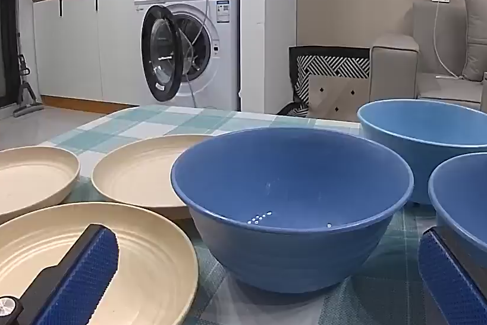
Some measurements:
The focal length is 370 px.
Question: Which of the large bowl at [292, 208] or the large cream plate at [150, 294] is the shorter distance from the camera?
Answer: The large cream plate.

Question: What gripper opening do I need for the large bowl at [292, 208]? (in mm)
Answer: Approximately 116 mm.

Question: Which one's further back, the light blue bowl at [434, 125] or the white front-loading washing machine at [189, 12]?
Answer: The white front-loading washing machine.

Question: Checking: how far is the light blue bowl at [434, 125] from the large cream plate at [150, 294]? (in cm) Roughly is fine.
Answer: Approximately 37 cm.

